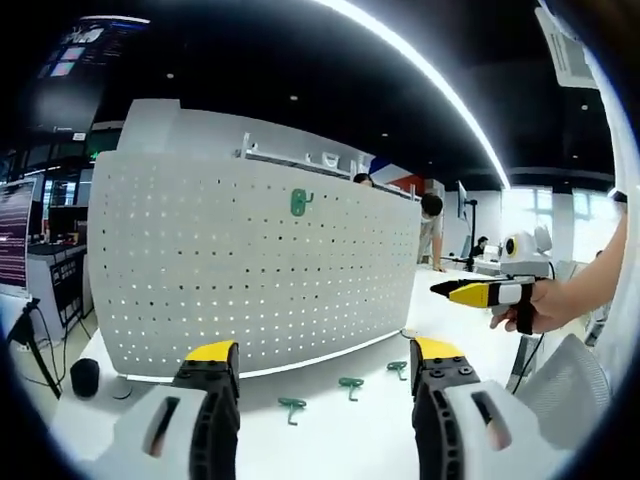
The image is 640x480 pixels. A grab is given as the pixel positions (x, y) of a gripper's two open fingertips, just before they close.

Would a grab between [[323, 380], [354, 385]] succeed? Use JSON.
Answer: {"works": false, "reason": "finger_hits_object"}

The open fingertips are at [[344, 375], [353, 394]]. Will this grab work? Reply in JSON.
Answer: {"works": true}

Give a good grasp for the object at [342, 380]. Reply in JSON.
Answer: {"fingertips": [[334, 381], [367, 387]]}

